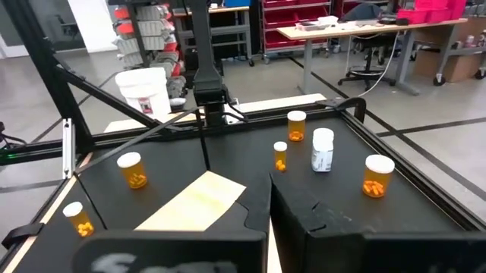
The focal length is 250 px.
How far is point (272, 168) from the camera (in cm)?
54.6
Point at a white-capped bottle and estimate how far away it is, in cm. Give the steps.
Location: (323, 136)
Opposite edges: (321, 171), (323, 128)
Apparent size = √((323 − 321)² + (171 − 128)²) = 43 px
True size ≈ 9.1 cm
Depth = focal length × true size ÷ apparent size = 250 × 9.1 ÷ 43 = 52.9 cm
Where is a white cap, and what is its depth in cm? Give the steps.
Location: (380, 164)
Opposite edges: (365, 164), (394, 164)
Apparent size = 394 − 365 = 29 px
True size ≈ 4.7 cm
Depth = focal length × true size ÷ apparent size = 250 × 4.7 ÷ 29 = 40.5 cm
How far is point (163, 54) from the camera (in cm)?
291.6
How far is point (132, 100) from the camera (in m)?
2.381
